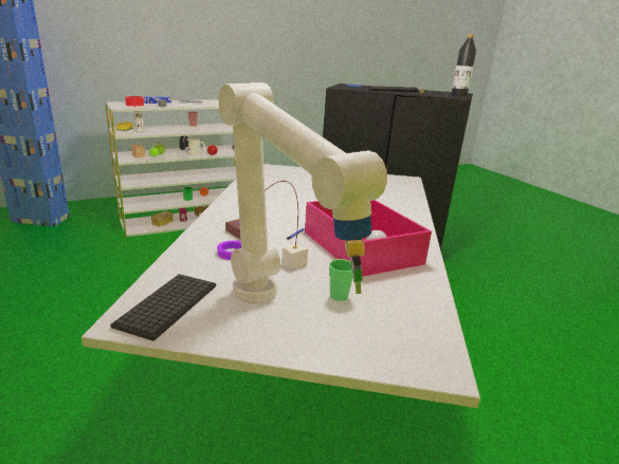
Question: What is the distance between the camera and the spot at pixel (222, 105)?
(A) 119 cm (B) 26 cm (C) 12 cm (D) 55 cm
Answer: (A)

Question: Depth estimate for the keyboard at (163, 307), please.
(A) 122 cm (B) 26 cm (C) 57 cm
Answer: (A)

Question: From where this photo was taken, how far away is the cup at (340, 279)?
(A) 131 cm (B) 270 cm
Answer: (A)

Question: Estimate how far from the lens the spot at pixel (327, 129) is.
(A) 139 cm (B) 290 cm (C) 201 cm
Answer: (B)

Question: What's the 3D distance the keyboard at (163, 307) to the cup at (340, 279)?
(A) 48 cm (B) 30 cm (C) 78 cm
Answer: (A)

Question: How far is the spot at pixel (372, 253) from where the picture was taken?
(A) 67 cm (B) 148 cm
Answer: (B)

